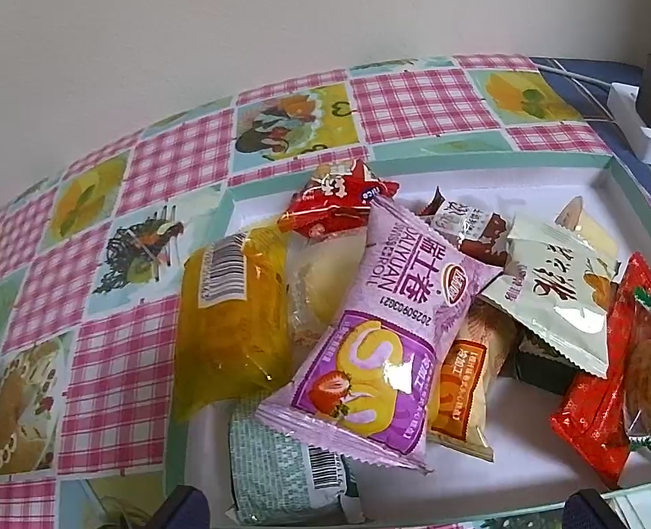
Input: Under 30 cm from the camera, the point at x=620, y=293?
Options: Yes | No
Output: Yes
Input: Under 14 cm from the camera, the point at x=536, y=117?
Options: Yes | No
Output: No
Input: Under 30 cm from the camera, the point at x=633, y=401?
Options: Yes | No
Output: Yes
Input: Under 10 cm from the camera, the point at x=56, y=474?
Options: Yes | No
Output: No
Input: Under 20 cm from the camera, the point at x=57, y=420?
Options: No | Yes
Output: No
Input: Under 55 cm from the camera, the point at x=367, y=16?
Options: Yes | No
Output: Yes
